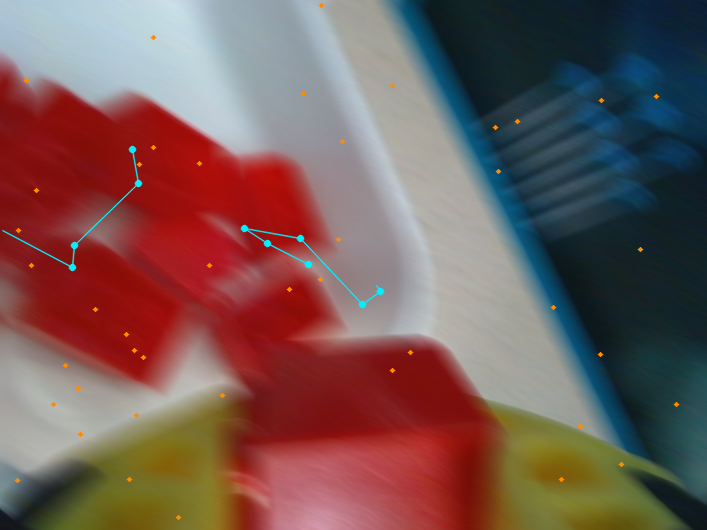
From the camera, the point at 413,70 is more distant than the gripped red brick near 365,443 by 30.7 cm.
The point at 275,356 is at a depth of 8.3 cm.
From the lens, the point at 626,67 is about 34.2 cm away.
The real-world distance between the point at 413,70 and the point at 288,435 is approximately 36.7 cm.
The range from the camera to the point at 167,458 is 6.6 cm.
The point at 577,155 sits 38.8 cm from the camera.
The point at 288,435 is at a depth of 6.3 cm.
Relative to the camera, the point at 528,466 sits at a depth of 6.5 cm.
